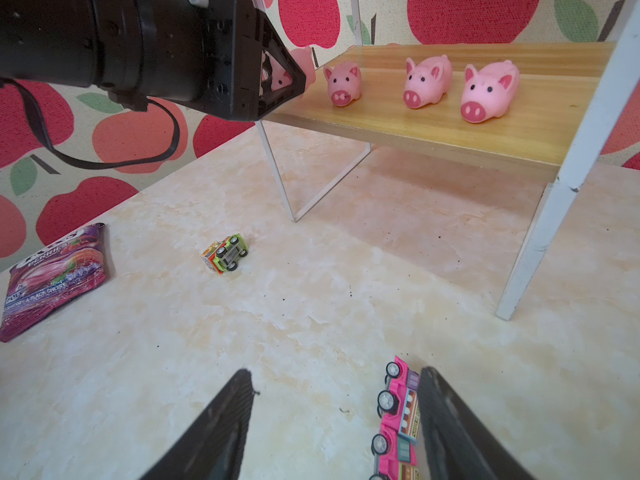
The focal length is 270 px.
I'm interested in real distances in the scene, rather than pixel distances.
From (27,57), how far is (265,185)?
40.4 centimetres

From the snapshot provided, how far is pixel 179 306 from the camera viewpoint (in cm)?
35.3

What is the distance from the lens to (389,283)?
30.5 centimetres

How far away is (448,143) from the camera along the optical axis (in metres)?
0.180

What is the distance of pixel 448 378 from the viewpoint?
0.231 meters

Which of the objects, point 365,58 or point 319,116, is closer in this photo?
point 319,116

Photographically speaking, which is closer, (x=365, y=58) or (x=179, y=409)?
(x=179, y=409)

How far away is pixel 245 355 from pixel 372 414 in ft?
0.456

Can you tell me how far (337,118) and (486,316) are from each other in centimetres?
22.8

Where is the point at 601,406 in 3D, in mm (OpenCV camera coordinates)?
(211, 116, 195)

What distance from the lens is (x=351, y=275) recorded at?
0.325 meters

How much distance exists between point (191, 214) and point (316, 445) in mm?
402

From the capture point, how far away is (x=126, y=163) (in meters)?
0.601

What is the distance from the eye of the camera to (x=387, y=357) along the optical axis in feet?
0.834

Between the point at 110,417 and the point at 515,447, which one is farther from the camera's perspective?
the point at 110,417

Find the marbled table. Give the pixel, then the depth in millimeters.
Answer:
(321, 291), 319 millimeters

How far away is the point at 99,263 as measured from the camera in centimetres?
42.1

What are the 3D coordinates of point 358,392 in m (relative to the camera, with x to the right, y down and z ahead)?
(0.035, 0.126, 0.241)
